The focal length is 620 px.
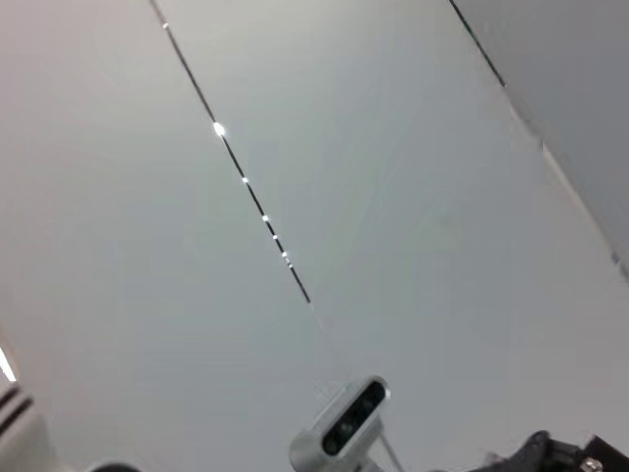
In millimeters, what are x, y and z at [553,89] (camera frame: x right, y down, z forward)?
(335, -206, 871)

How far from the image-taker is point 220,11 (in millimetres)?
958

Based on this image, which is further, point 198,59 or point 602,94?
point 198,59

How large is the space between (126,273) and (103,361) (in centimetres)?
12.4

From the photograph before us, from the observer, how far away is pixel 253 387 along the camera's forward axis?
85.9cm

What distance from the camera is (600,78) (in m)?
0.81

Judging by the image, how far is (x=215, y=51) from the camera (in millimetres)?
946

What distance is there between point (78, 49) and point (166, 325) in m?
0.44

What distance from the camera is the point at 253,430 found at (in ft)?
2.78

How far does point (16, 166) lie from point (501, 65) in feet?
2.38

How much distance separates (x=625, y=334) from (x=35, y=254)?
0.84 m

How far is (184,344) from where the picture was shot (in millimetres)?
870

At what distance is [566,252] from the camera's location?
0.89m

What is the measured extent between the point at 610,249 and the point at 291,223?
45.8 cm

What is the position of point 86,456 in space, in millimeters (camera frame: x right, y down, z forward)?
(-305, 296, 842)

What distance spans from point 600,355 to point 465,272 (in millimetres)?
215

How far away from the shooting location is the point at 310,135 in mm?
926

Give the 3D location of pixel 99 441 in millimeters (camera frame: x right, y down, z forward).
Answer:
(-289, 278, 845)

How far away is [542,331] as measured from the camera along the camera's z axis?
873 millimetres
